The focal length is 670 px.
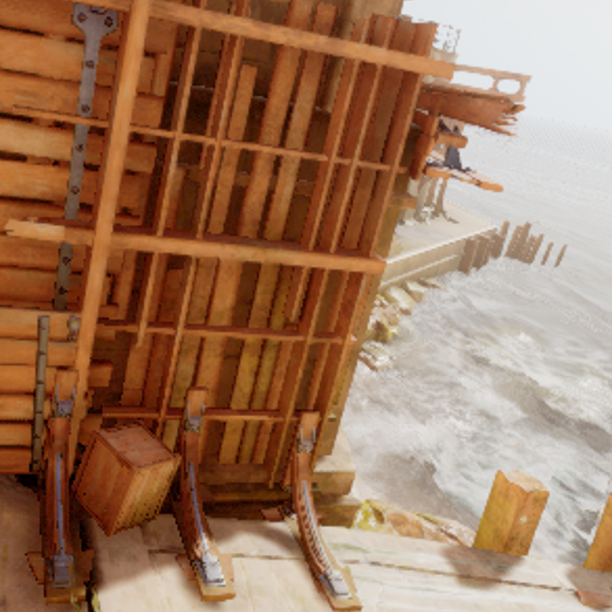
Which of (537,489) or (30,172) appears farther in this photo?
(537,489)

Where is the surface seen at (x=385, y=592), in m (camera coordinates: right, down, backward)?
(0.65, 2.60, -6.81)

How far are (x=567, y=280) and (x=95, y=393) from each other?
34206 millimetres

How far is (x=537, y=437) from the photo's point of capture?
1775 centimetres

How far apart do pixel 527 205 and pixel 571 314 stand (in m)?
33.4

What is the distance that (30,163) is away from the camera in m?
4.98

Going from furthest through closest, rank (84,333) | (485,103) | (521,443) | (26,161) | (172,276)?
(521,443) > (485,103) > (172,276) > (84,333) > (26,161)

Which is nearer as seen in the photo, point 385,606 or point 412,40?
point 412,40

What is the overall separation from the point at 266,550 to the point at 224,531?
1.36 feet

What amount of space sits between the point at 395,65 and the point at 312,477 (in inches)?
168

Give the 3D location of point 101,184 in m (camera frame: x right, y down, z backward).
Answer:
(-1.65, -0.97, -5.07)

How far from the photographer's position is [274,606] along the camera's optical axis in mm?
5914

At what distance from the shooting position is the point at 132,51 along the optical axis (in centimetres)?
466

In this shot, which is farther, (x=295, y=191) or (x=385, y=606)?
(x=385, y=606)

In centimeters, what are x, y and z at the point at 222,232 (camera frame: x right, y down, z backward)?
(-80, -70, -612)

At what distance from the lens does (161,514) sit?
6.25m

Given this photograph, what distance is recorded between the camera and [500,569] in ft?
26.9

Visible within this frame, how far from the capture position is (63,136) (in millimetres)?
5003

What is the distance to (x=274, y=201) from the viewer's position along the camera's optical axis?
6.10 m

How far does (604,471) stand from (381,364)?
17.6 feet

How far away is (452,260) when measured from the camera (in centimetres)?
2828

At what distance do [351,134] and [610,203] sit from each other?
263ft

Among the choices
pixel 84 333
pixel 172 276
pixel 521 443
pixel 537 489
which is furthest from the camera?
pixel 521 443
